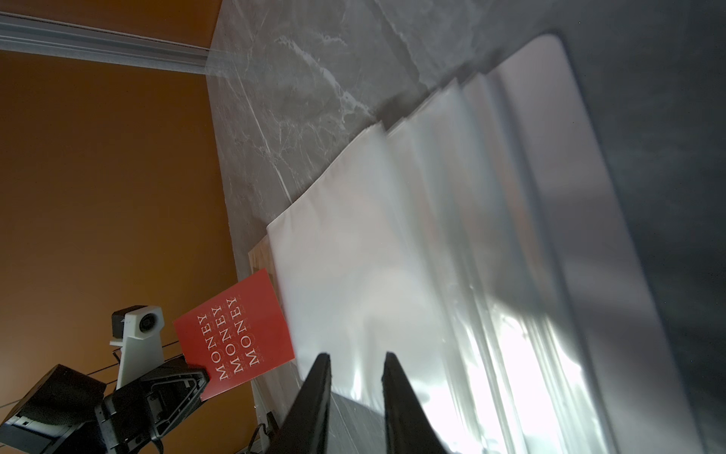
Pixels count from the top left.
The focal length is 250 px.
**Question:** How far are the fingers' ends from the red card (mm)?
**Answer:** About 237 millimetres from the red card.

